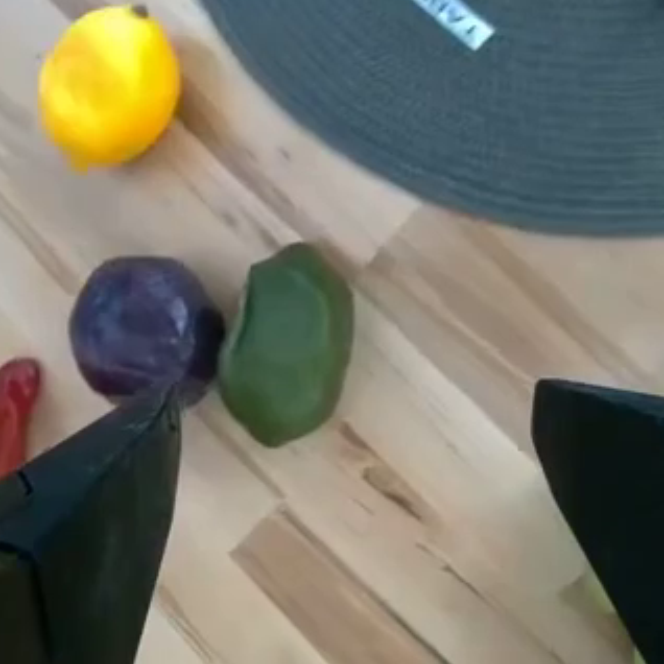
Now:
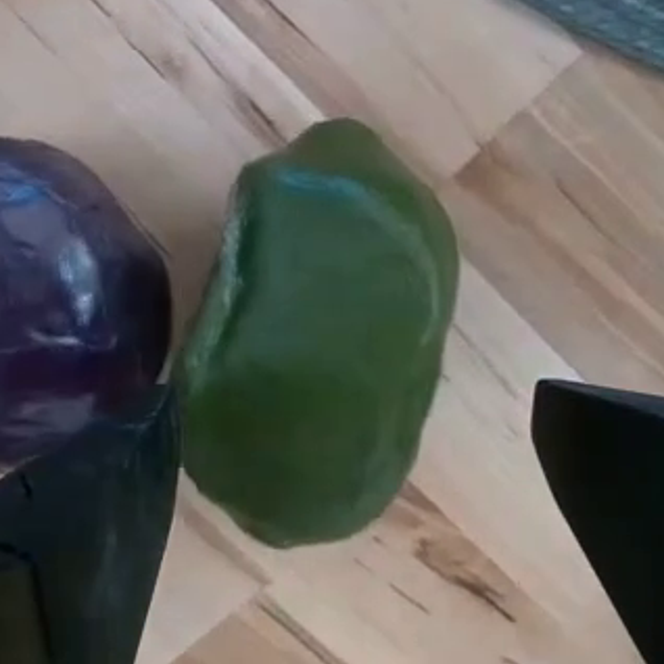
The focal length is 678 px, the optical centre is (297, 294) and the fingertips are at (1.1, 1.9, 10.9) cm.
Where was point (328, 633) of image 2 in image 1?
[319, 528]
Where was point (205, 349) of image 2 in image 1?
[230, 346]
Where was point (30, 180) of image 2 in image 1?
[161, 274]
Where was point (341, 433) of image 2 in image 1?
[291, 380]
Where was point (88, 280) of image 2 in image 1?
[182, 316]
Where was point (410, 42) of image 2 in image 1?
[339, 202]
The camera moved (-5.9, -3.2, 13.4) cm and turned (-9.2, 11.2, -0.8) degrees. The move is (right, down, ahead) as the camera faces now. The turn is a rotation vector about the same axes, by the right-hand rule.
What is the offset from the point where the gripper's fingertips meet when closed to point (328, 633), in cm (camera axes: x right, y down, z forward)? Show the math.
Same point in image 1: (319, 528)
Lens distortion: small
Without the rotation = (319, 528) rotated by (9.2, -11.2, 0.8) degrees = (185, 413)
Shift in y = 413 − 633 = -220 px
Pixels from centre = 413 − 294 = 119 px
Depth = (focal length × move down − pixels from centre × move ahead) / shift = (678 × (-3.2) − 119 × 13.4) / (-220) = (-2169.6 − 1594.6) / (-220) = -3764.2 / (-220) = 17.1 cm
Right of the camera = (x − centre x) × depth / focal length = (328 − 297) × 17.1 / 678 = 0.8 cm
Down from the camera = (y − centre y) × depth / focal length = (633 − 294) × 17.1 / 678 = 8.6 cm
From the fingertips = (right, down, depth) − fingertips = (0.8, 8.6, 17.1) − (1.1, 1.9, 10.9) = (-0.3, 6.7, 6.2) cm
Would the fingertips close on that exact spot? no
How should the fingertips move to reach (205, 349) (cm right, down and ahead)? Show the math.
Same point in image 1: (230, 346)
Lens distortion: small
Without the rotation = (230, 346) rotated by (9.2, -11.2, 0.8) degrees = (91, 235)
Shift in x = 91 − 205 = -114 px
Pixels from centre = 91 − 297 = -206 px
Depth = (focal length × move right − pixels from centre × move ahead) / shift = (678 × (-5.9) − (-206) × 13.4) / (-114) = (-4000.2 − (-2760.4)) / (-114) = -1239.8 / (-114) = 10.9 cm
Right of the camera = (x − centre x) × depth / focal length = (205 − 297) × 10.9 / 678 = -1.5 cm
Down from the camera = (y − centre y) × depth / focal length = (349 − 294) × 10.9 / 678 = 0.9 cm
From the fingertips = (right, down, depth) − fingertips = (-1.5, 0.9, 10.9) − (1.1, 1.9, 10.9) = (-2.6, -1.0, 0.0) cm
Would the fingertips close on that exact spot? maybe
